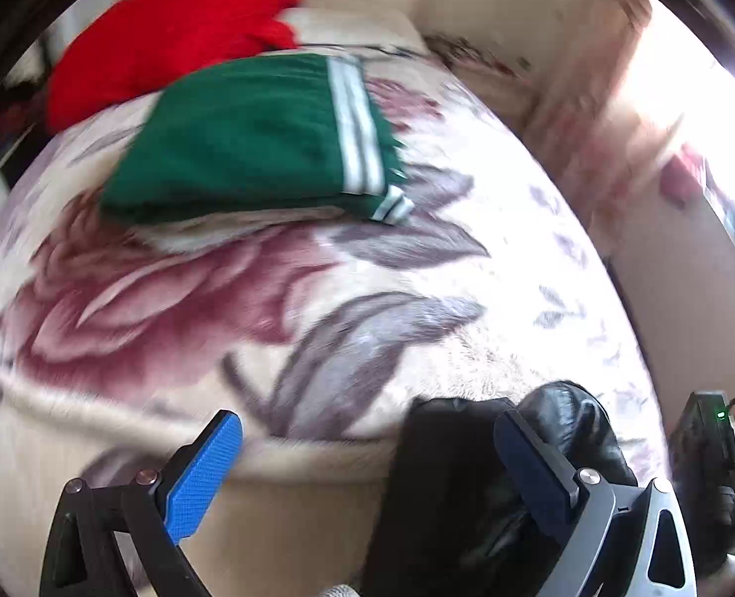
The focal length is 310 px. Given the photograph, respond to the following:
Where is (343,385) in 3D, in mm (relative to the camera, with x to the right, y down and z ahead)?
(-20, 75, 248)

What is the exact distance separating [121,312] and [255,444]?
0.20 meters

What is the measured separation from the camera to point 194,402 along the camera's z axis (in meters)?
0.22

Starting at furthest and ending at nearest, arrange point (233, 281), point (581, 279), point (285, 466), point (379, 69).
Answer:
1. point (379, 69)
2. point (581, 279)
3. point (233, 281)
4. point (285, 466)

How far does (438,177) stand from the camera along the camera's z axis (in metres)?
0.44

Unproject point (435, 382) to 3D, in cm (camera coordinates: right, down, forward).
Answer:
(6.3, 7.7, 26.3)

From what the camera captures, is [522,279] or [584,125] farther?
[584,125]

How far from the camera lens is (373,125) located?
0.31 meters

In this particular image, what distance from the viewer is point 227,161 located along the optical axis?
23.4 cm

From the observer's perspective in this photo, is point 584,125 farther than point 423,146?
Yes

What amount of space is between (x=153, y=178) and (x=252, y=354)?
0.639 ft

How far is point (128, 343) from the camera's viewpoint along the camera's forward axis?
0.741 feet

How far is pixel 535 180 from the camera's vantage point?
519 mm

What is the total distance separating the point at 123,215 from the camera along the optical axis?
0.22 m

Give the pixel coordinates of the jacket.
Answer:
[464, 505]

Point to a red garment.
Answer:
(166, 39)

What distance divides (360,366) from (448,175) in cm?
35.0

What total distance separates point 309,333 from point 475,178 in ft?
1.26

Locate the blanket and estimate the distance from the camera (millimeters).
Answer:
(191, 302), 263 millimeters

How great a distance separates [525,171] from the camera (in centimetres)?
53.0
